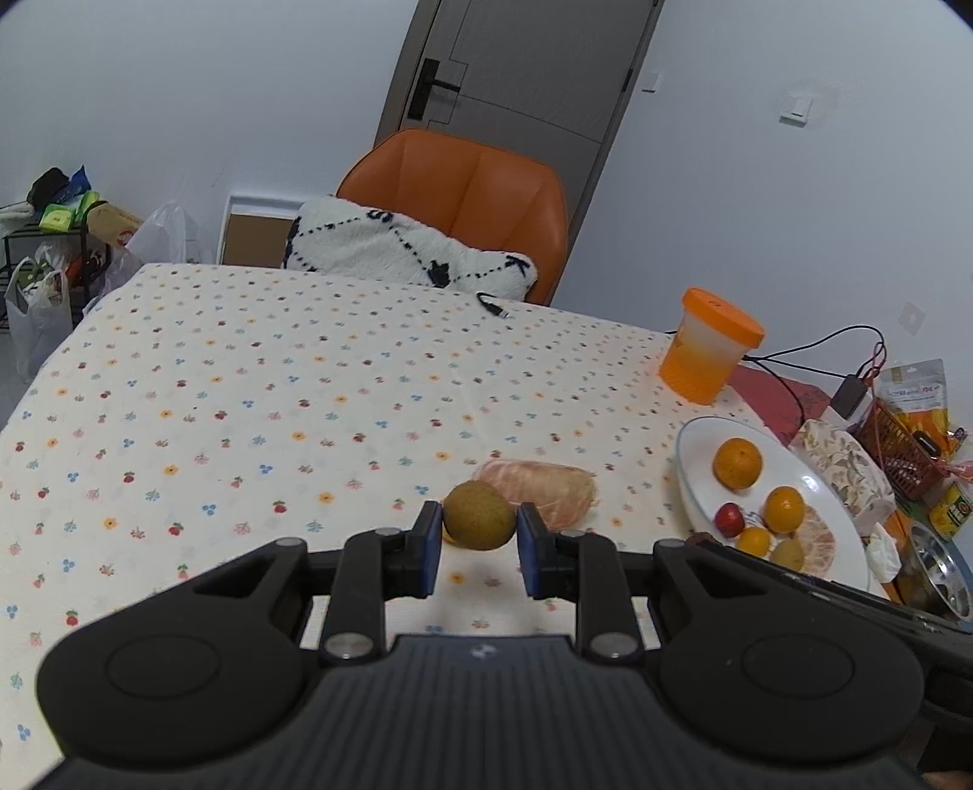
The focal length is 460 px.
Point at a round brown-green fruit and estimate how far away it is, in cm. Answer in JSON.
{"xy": [478, 515], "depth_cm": 14.5}
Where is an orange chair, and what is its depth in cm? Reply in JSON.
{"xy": [463, 183], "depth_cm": 85.8}
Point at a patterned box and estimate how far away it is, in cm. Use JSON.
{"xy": [843, 465], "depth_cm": 36.2}
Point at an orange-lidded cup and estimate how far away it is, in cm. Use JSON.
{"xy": [709, 356], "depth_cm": 43.4}
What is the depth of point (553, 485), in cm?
24.4
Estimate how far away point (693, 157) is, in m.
1.149
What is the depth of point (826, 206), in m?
0.751
